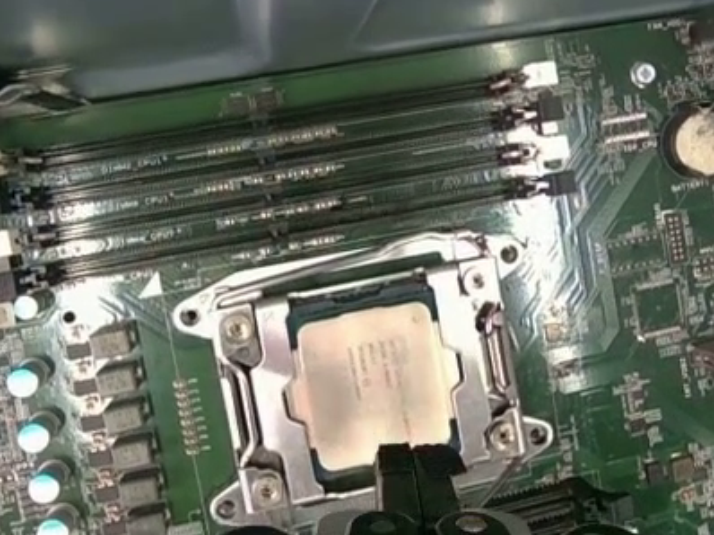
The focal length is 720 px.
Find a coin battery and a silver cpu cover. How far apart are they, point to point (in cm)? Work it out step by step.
Coin battery: at (702, 144), depth ≈ 21.5 cm
Silver cpu cover: at (262, 376), depth ≈ 19.7 cm
Offset in the image plane ≈ 14.6 cm
Depth offset = 21.5 - 19.7 = 1.8 cm
Distance = √(offset in the image plane² + depth offset²) = √(14.6² + 1.8²) = 14.7 cm
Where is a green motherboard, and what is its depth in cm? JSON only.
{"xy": [662, 286], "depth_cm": 22.1}
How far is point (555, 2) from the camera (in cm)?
17.4
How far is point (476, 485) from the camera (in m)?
0.209
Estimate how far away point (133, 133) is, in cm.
19.5
